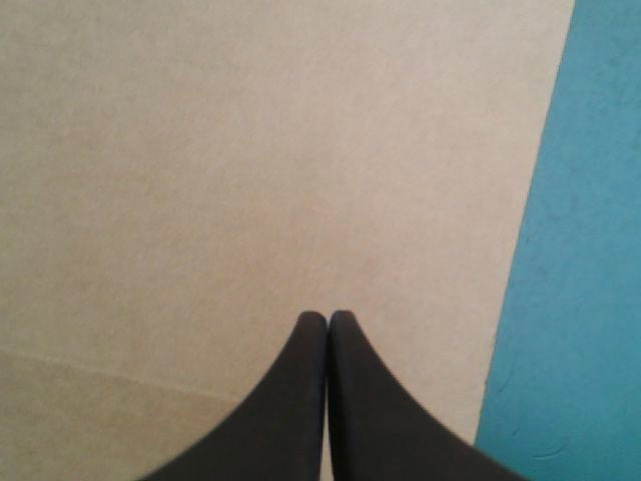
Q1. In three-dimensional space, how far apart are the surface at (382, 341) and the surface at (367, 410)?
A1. It comes to 7.2 in.

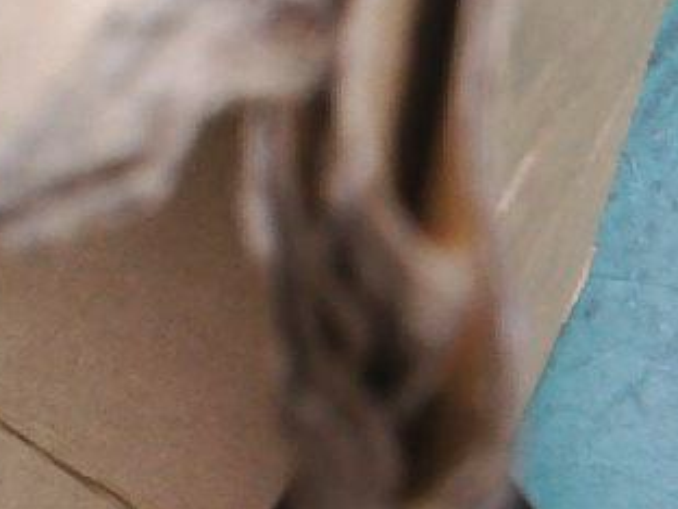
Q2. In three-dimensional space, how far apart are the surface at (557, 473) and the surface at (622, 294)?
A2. It comes to 1.6 in.

